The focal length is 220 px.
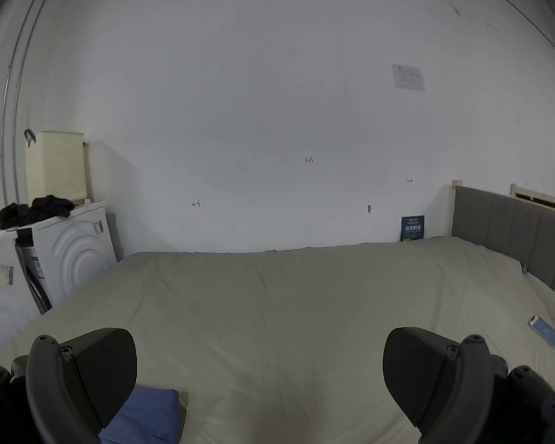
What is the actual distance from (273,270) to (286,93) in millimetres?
904

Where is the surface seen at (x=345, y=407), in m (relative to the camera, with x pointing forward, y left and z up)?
(0.311, -0.138, -0.352)

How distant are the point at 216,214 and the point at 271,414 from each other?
41.22 inches

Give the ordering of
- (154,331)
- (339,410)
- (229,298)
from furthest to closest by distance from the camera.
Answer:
(229,298) → (154,331) → (339,410)

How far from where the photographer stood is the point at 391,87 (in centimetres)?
102.4

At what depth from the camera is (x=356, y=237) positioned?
1239 millimetres

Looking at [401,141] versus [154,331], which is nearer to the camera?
[154,331]

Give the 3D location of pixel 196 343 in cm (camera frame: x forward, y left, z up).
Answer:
(49.4, 20.6, -31.9)

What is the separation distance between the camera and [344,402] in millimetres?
324

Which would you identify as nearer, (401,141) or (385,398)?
(385,398)

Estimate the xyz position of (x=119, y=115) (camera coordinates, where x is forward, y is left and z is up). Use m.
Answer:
(1.061, 1.005, 0.698)

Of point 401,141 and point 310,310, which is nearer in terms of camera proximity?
point 310,310

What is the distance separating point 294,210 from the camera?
1203 millimetres

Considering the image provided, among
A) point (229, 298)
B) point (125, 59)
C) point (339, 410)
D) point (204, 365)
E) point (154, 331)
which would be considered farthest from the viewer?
point (125, 59)

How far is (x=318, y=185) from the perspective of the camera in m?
1.172

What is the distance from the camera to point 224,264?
1002 mm

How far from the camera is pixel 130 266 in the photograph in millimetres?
956

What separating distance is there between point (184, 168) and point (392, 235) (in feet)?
4.230

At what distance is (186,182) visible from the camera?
1.172m

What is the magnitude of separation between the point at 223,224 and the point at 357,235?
78.0 centimetres

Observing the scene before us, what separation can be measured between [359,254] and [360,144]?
23.16 inches

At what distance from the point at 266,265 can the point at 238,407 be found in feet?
2.181

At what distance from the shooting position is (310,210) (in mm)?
1204
